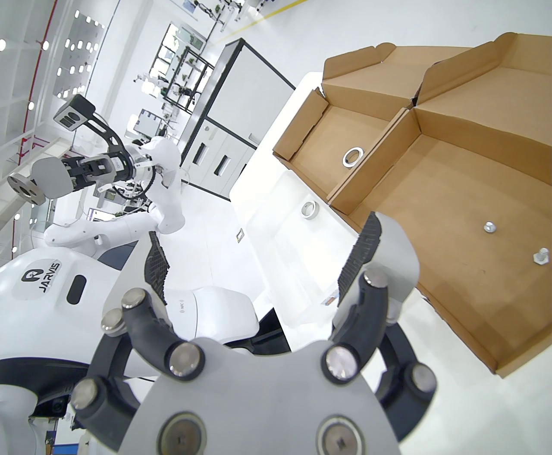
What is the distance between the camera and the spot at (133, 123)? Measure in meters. 5.037 m
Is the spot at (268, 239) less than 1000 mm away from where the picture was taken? yes
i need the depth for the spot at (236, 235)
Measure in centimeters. 230.5 cm
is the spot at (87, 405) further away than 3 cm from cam yes
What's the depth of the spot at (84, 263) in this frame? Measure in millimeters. 444 mm
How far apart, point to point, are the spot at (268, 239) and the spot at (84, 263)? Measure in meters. 0.448 m
